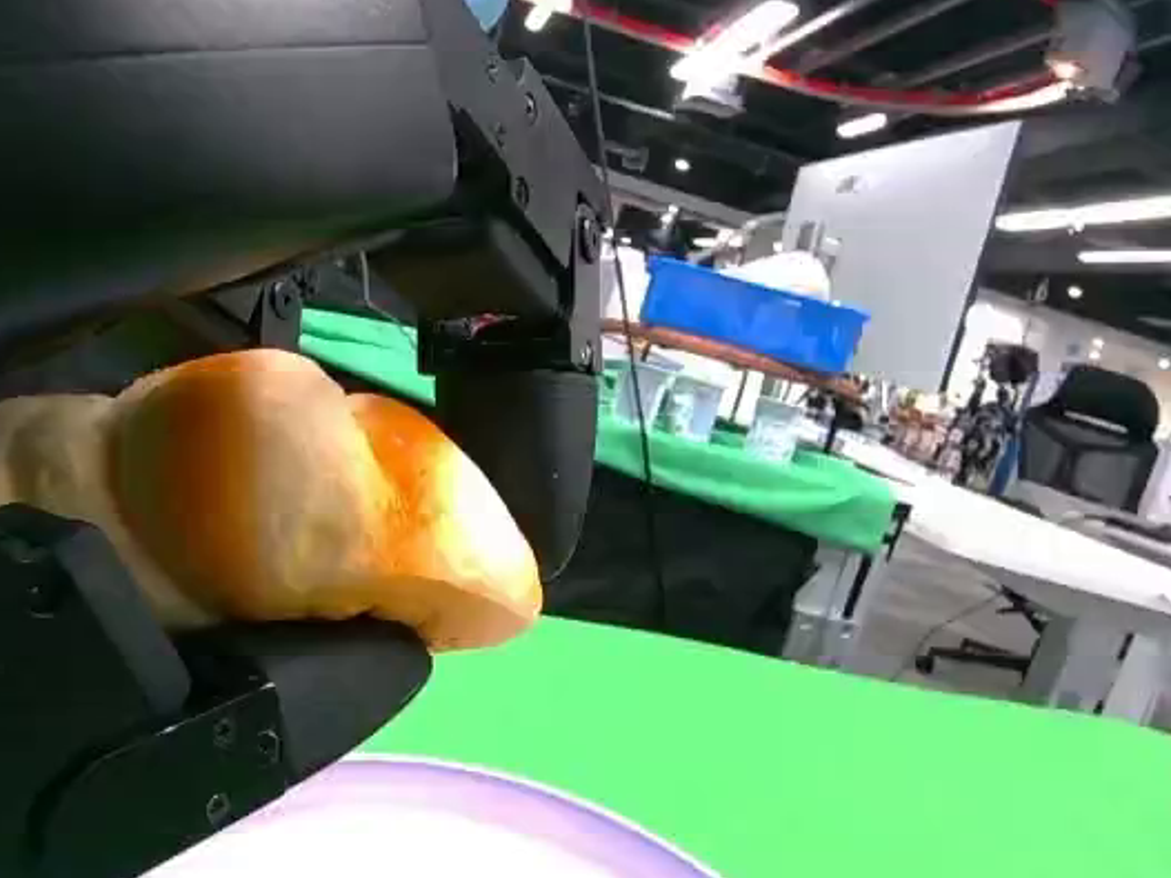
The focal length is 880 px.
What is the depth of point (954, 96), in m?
5.301
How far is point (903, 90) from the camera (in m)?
5.601
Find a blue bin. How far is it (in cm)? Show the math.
Pixel: (729, 318)
Opposite edges: (648, 289), (856, 345)
Size in the image = √((856 - 648)² + (345 - 289)²) = 215 px
Physical size ≈ 22.4 cm
Distance from the camera = focal length · physical size / size in the image = 880 · 22.4 / 215 = 91.7 cm
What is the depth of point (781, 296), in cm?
92.0
